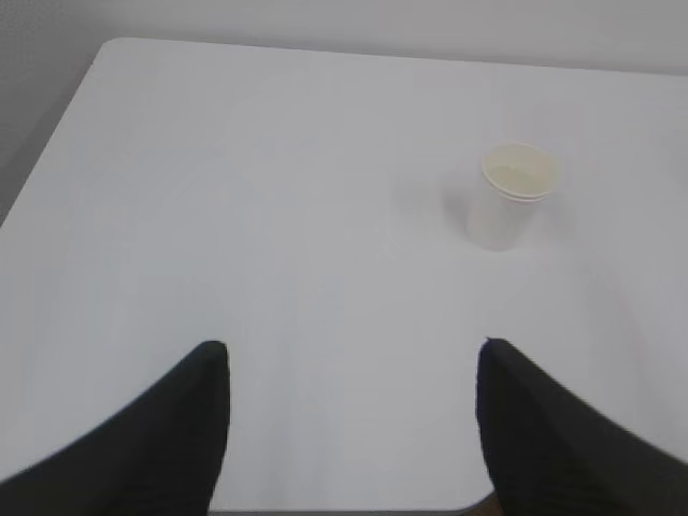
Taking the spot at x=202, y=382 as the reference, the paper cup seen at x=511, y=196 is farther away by 35.5 cm.
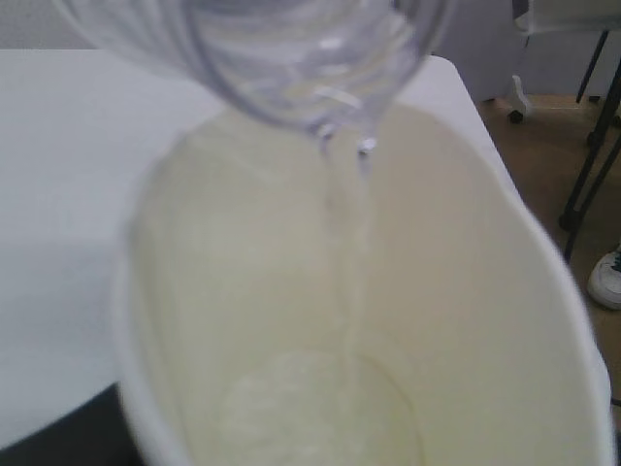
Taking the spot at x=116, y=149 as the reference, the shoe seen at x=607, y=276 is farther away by 80.2 cm.
